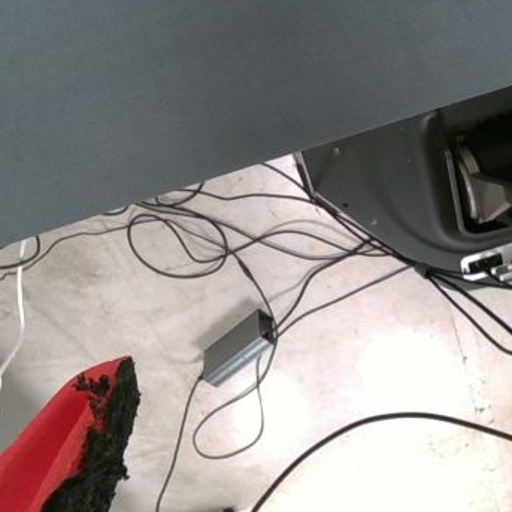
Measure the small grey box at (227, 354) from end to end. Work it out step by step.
Real span ~ 23.5 cm
Edge pixels: (203, 373), (272, 322)
Span in the image = sqrt((272 - 203)**2 + (373 - 322)**2) = 86 px
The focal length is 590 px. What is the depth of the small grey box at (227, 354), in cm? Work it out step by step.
Distance = focal length * real span / span in the image = 590 * 23.5 / 86 = 161.2 cm
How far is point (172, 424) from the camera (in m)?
1.830
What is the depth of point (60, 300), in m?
1.486
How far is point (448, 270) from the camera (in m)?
1.091
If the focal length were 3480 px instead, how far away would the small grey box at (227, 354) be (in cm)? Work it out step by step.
Distance = focal length * real span / span in the image = 3480 * 23.5 / 86 = 950.9 cm
